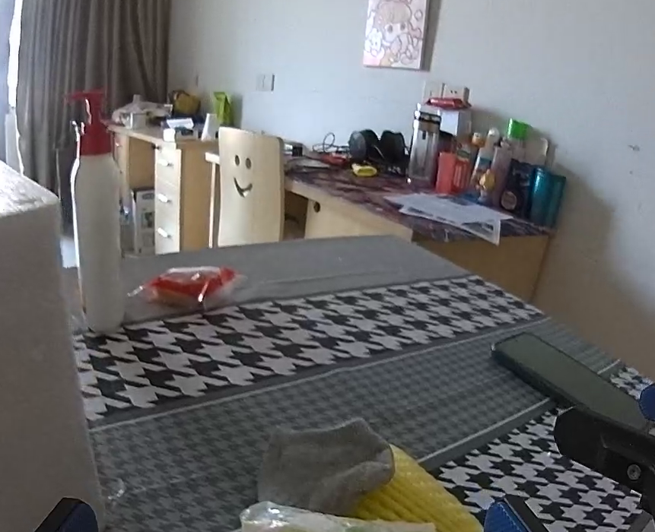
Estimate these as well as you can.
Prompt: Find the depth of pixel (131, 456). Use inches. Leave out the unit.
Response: 9

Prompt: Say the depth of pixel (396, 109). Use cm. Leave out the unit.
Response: 160

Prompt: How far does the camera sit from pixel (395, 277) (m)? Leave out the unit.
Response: 0.56

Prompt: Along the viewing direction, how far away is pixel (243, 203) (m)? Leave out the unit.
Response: 1.30

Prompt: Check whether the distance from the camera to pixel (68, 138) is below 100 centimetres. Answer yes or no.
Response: No.

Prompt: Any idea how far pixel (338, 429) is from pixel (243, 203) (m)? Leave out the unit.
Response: 1.14

